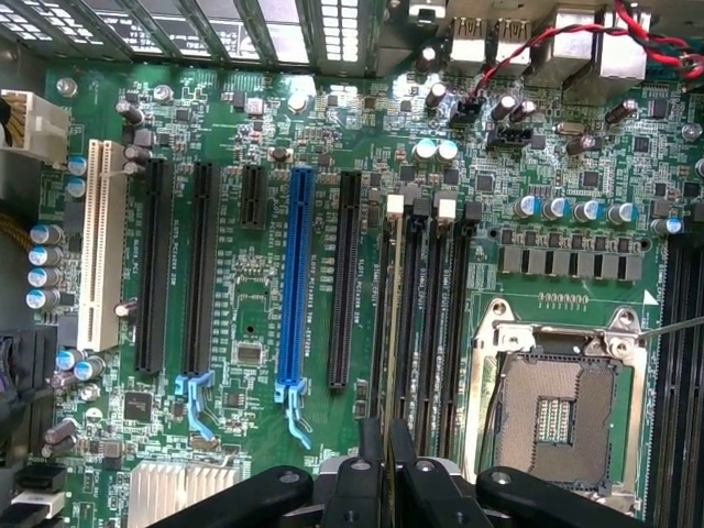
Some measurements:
Operator: From the camera's point of view, is the point at <85, 216> more than 0.1 m away? True or false?
Robot: True.
Operator: Based on this photo, what's the distance between the point at <195, 475> and the point at <345, 320>?
Robot: Around 0.093 m.
Operator: Quick check: how far is the point at <438, 485> from the point at <619, 321>?
Robot: Around 0.134 m.
Operator: From where the camera stands, is the point at <473, 45> or the point at <438, 485> closer?
Robot: The point at <438, 485>.
Operator: What distance separates the point at <195, 475> from the camera?
Robot: Around 0.185 m.
Operator: In this picture, how far from the camera is the point at <345, 320>?
Robot: Around 0.188 m.
Operator: How far is the point at <85, 216> to the point at <473, 45>?
Robot: Around 0.171 m.
Operator: Need depth of the point at <140, 273> from the camera.
Robot: Around 0.187 m.
